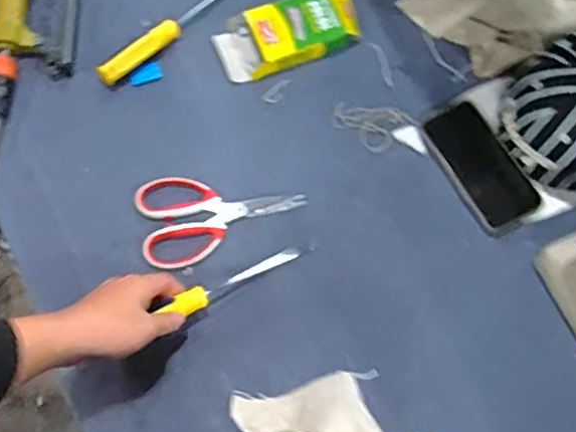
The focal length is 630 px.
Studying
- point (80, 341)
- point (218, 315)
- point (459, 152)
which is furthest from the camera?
point (459, 152)

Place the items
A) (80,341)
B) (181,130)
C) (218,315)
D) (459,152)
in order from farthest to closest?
(459,152) > (181,130) > (218,315) > (80,341)

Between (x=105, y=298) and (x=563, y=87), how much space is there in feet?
1.72

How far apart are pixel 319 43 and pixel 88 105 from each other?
292 millimetres

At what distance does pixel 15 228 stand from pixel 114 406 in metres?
0.24

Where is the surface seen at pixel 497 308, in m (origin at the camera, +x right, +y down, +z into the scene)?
(0.231, 0.103, 0.712)

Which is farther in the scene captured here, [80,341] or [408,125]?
[408,125]

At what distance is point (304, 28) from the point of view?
0.78m

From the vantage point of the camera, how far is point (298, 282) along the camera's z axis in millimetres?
712

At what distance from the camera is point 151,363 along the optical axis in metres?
0.68

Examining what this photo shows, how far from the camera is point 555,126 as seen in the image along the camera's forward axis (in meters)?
0.70

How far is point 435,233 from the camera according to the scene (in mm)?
740

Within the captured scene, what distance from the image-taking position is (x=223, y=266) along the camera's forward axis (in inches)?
27.75

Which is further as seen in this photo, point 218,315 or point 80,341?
point 218,315

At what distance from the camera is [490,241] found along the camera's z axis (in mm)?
737

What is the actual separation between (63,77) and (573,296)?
64.3 centimetres

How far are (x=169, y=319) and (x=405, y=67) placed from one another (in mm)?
440

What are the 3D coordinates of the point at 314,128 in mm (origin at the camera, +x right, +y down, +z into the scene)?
(31, -107, 772)

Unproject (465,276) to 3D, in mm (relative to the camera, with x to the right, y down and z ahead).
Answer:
(201, 69, 725)

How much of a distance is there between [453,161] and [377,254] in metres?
0.21

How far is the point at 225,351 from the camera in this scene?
2.229ft

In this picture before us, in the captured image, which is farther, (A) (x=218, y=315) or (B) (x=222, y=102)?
(B) (x=222, y=102)

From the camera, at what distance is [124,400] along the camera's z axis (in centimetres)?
66.2
